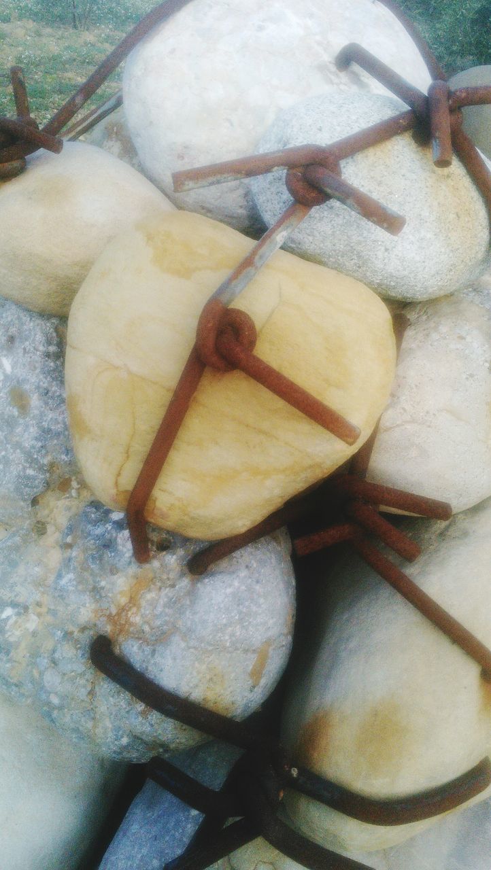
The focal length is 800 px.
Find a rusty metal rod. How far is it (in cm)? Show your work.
Location: (286, 389)
Opposite edges: (217, 338), (356, 440)
Size in the image = √((356 - 217)² + (440 - 338)²) = 172 px
Actual size ≈ 7.5 cm
Depth = focal length × actual size / size in the image = 800 × 7.5 / 172 = 34.9 cm
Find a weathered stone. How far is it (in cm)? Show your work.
Location: (226, 407)
Opposite edges: (66, 370), (390, 378)
Size in the image = √((390 - 66)² + (378 - 370)²) = 324 px
Actual size ≈ 15.9 cm
Depth = focal length × actual size / size in the image = 800 × 15.9 / 324 = 39.3 cm
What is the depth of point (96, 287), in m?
0.402
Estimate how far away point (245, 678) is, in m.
0.434
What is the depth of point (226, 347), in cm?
35.2
